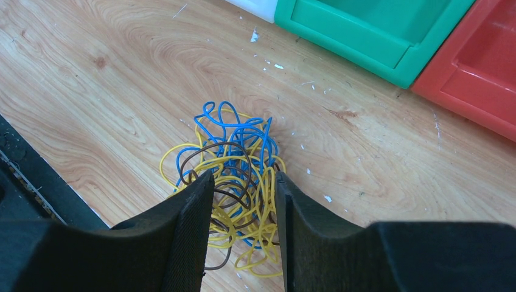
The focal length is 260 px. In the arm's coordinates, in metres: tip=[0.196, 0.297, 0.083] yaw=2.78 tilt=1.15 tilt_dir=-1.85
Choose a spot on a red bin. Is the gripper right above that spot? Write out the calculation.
Red bin: pixel (467, 80)
Spot straight below the gripper: (257, 186)
Gap right in the picture ~ 0.140 m
Gap up in the picture ~ 0.063 m
Picture right, in the arm's axes = (cos(yaw), sin(yaw)) = (cos(2.78), sin(2.78)) = (-0.935, 0.354)
Picture up, in the arm's axes = (-sin(yaw), cos(yaw)) = (-0.354, -0.935)
Move = gap right * picture right + gap up * picture up = 0.140 * (-0.935, 0.354) + 0.063 * (-0.354, -0.935) = (-0.153, -0.009) m
Target = tip + move = (0.196, 0.297) + (-0.153, -0.009) = (0.043, 0.288) m
Distance to move = sqrt((-0.153)**2 + (-0.009)**2) = 0.153 m
Lined up (within 0.02 m)? 0.153 >= 0.02, so no
